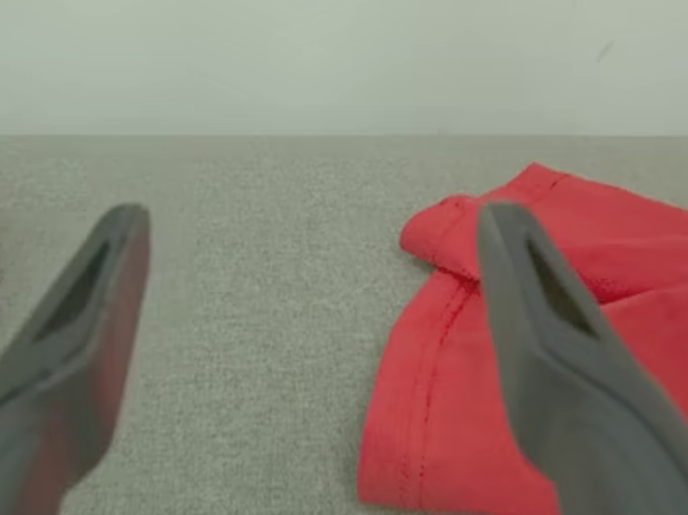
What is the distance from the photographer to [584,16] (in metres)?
0.583

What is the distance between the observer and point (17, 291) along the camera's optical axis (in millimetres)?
298

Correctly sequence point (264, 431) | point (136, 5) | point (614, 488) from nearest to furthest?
1. point (614, 488)
2. point (264, 431)
3. point (136, 5)

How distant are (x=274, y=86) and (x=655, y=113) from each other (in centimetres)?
29.1

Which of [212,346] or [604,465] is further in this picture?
[212,346]

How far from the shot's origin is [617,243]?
305 millimetres

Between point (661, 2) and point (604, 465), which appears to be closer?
point (604, 465)

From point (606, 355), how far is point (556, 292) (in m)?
0.012

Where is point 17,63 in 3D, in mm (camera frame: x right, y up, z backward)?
(-221, 130, -538)

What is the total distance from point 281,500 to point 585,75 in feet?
1.527

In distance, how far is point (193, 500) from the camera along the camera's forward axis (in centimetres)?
23.3

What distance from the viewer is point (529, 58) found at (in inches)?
23.38

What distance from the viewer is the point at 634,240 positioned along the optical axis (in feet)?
1.015

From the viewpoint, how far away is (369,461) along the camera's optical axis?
0.745 feet

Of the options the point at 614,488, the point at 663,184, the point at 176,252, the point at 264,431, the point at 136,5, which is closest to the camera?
the point at 614,488

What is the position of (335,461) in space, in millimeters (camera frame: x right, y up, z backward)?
(-3, -58, -247)

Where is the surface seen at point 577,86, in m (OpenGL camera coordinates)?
(0.171, 0.126, -0.612)

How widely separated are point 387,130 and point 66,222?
0.315m

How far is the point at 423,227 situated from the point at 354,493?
0.376ft

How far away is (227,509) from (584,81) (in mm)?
475

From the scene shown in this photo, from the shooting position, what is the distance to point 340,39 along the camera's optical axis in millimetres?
564

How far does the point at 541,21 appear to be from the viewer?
0.581 meters
